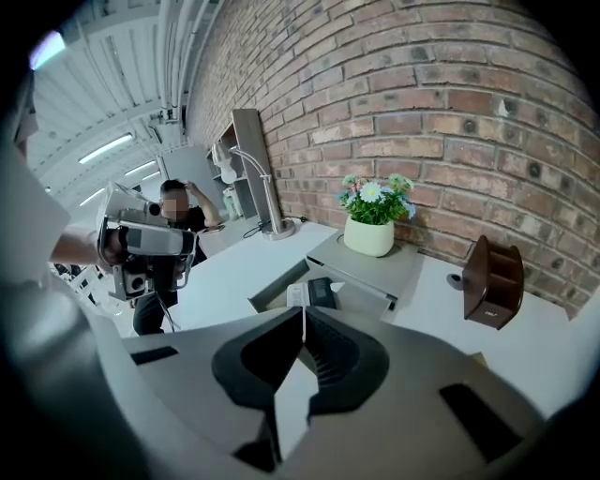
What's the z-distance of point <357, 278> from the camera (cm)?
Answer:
Point <357, 278> sits about 27.8 cm away.
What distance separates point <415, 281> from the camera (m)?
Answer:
Estimated at 0.284 m.
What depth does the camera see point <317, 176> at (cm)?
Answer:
I'd estimate 52.0 cm.
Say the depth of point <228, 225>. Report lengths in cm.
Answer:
It's about 90.0 cm away.
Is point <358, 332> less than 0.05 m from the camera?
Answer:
no
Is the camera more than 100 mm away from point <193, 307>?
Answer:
yes
